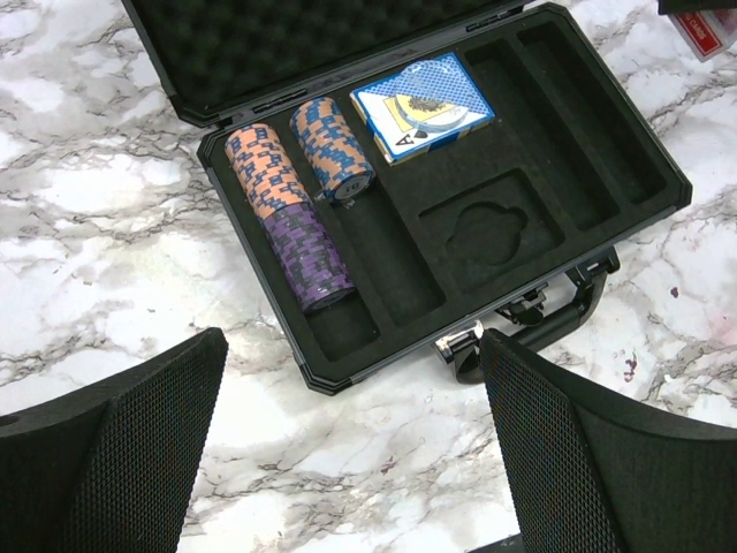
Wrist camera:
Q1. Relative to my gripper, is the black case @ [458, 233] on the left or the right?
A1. right

